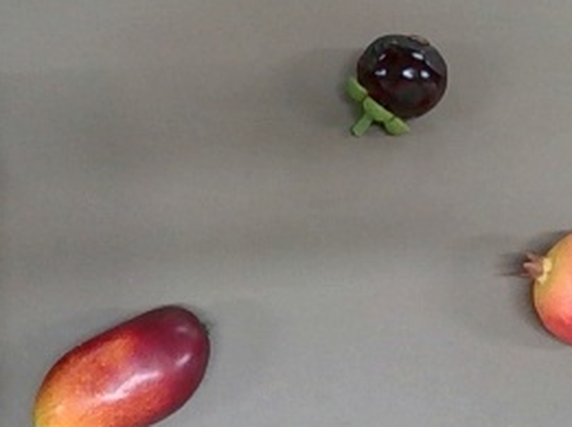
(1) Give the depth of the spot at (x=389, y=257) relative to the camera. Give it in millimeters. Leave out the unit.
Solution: 578
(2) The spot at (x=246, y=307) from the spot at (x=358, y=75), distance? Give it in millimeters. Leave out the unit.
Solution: 174
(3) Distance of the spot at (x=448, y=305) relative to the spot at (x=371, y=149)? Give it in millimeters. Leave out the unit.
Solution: 121
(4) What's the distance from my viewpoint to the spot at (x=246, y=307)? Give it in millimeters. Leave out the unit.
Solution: 565
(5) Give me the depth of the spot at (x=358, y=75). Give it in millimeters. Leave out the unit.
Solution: 582
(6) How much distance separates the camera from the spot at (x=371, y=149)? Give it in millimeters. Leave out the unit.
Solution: 600
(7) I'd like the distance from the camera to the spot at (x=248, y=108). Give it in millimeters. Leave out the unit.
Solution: 606
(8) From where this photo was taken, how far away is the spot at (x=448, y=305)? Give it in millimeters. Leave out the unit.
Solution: 570
